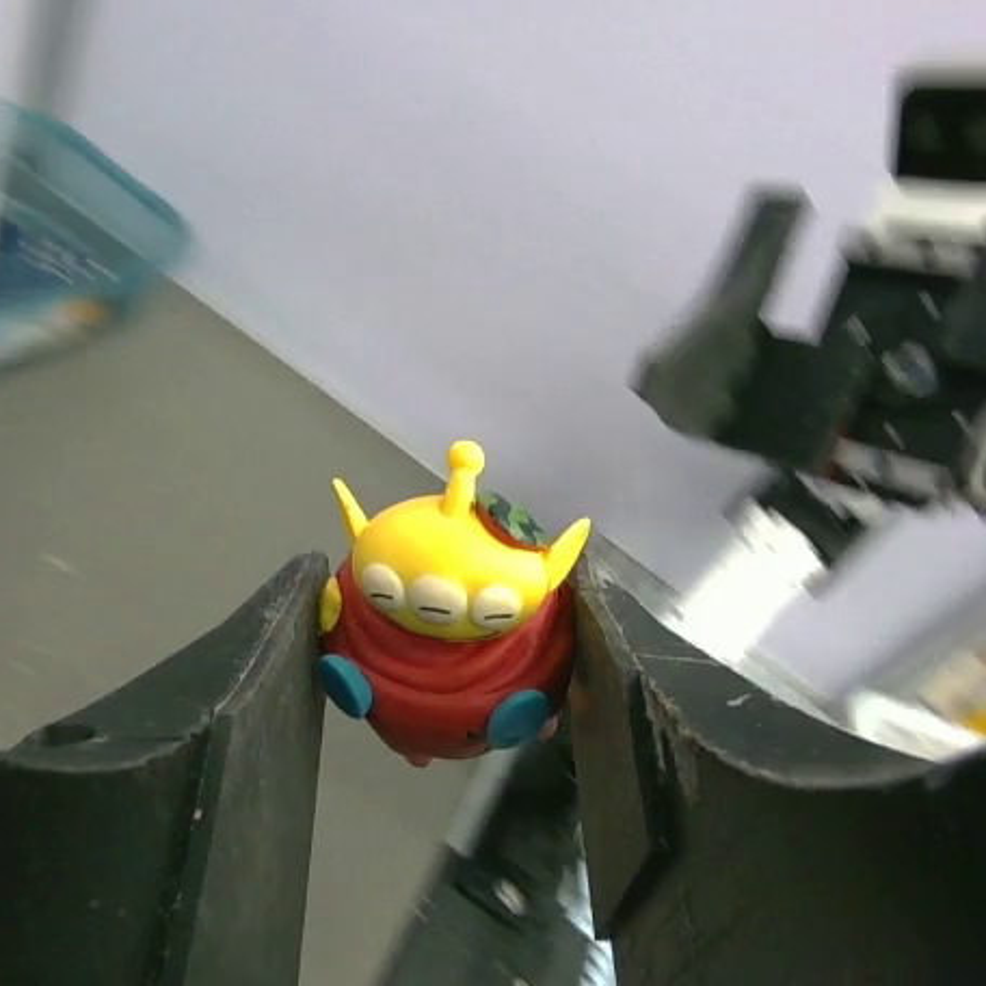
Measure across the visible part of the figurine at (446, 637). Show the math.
Physical span ≈ 4.8 cm
Edge pixels: (433, 757), (469, 441)
Span in pixels = √((469 - 433)² + (757 - 441)²) = 318 px
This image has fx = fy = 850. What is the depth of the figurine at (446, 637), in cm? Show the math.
Distance = focal length · physical span / span in pixels = 850 · 4.8 / 318 = 12.8 cm
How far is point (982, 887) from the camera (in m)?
0.037
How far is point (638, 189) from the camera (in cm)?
68.3
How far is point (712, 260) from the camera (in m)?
0.685
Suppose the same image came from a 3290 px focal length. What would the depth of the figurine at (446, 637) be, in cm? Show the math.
Distance = focal length · physical span / span in pixels = 3290 · 4.8 / 318 = 49.7 cm
